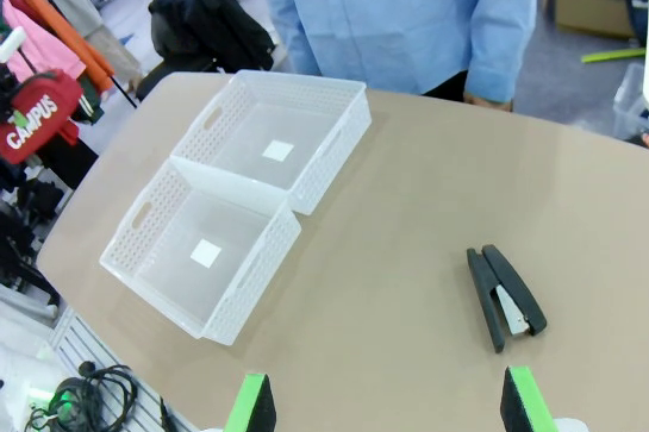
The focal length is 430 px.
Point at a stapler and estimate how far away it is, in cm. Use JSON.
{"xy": [495, 279], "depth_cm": 46.8}
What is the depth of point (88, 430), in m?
0.69
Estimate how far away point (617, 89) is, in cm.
168.4
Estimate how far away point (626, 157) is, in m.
0.52
